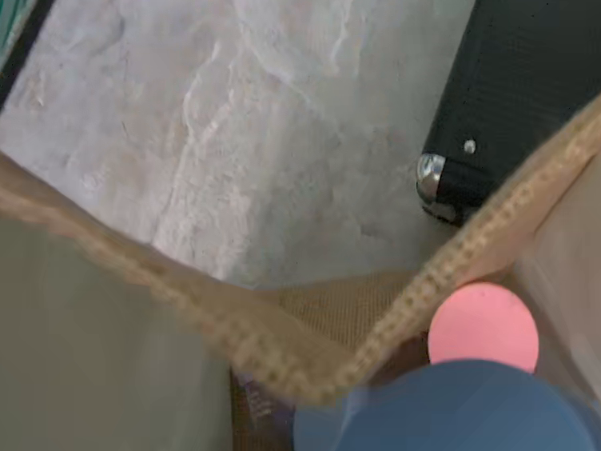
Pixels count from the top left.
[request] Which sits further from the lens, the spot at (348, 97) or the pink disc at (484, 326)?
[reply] The spot at (348, 97).
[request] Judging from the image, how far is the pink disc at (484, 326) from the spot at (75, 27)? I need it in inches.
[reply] ~13.4 inches.
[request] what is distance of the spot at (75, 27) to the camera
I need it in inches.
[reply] ~16.1 inches.
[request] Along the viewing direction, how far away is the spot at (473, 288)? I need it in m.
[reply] ~0.205 metres.
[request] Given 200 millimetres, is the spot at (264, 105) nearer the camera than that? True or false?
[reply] False.
